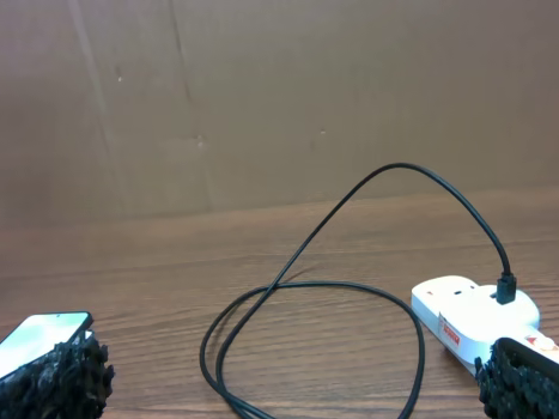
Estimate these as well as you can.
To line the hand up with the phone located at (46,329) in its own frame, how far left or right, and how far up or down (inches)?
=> left: 10 in; down: 8 in
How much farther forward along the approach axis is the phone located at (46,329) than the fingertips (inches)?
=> 9 in
